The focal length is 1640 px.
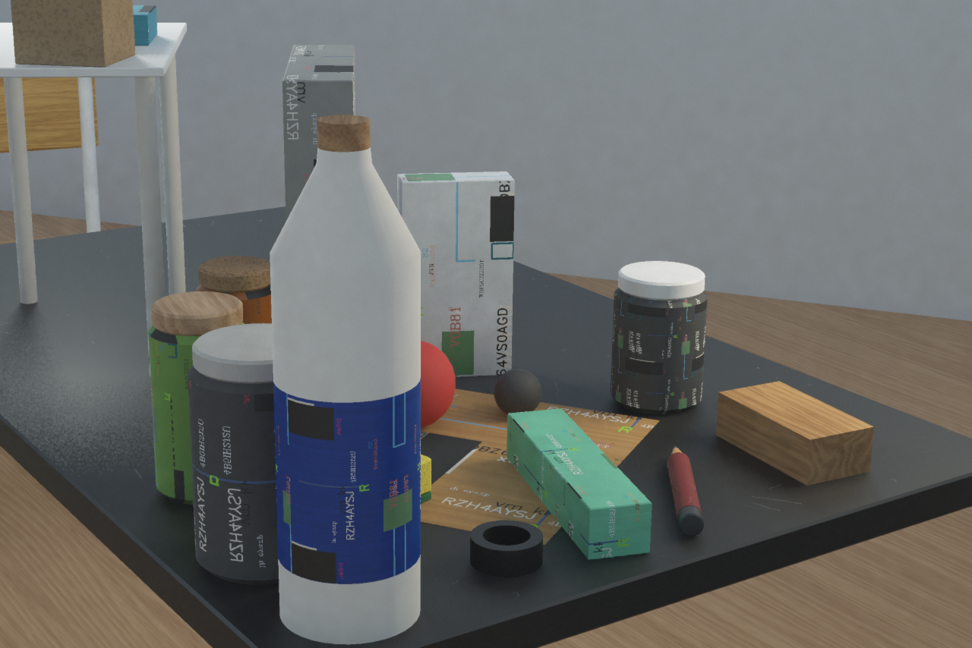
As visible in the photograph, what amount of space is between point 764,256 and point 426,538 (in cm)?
360.1

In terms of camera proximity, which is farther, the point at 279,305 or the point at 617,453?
the point at 617,453

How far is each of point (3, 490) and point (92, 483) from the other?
2.173 metres

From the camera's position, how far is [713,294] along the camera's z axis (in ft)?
15.328

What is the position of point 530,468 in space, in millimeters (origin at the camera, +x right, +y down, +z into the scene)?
(33, 107, 1213)

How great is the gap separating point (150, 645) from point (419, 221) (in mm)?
1492

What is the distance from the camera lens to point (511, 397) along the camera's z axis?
1339 millimetres

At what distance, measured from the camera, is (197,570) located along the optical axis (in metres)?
1.079

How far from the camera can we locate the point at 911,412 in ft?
12.360

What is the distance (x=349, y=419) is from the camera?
37.12 inches

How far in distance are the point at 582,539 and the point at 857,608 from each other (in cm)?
184.7

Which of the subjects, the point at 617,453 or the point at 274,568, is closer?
the point at 274,568

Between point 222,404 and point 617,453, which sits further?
point 617,453

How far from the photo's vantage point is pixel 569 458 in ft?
3.850

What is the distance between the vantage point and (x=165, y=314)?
1.141 meters

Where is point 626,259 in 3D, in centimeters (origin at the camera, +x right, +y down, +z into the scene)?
(41.1, -18.9, 477.2)

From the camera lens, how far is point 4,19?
5.325 metres
